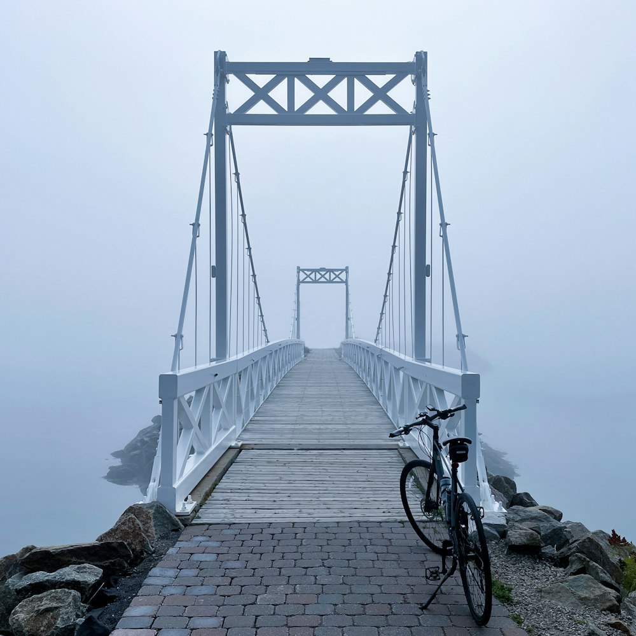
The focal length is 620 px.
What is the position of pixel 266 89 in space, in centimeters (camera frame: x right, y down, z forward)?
(-61, -267, 726)

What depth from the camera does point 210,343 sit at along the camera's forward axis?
704 centimetres

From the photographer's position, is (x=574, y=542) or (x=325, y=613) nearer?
(x=325, y=613)

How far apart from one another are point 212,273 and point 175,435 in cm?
317

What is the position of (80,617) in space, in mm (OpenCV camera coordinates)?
(-1088, 1374, 2840)

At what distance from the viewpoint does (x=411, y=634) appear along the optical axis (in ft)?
8.77

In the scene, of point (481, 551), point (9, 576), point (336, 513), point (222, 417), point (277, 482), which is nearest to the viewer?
point (481, 551)

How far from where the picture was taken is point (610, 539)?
625 centimetres

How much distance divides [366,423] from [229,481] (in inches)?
142

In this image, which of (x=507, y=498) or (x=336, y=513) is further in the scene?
(x=507, y=498)

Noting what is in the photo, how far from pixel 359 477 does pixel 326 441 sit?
1.67 m

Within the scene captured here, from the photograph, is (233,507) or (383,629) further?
(233,507)

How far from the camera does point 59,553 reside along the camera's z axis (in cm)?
336

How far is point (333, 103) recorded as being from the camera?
7.35 meters

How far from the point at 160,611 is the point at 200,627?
282 millimetres

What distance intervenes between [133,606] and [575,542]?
262 centimetres

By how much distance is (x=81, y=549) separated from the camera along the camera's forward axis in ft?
11.1

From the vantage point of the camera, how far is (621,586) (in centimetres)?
404

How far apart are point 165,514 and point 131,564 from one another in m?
0.64

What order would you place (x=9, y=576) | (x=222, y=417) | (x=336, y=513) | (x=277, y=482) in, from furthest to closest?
1. (x=222, y=417)
2. (x=277, y=482)
3. (x=336, y=513)
4. (x=9, y=576)

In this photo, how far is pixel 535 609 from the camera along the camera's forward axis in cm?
298

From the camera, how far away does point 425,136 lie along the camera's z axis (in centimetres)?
730

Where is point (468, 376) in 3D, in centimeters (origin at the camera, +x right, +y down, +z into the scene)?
(105, 41, 432)
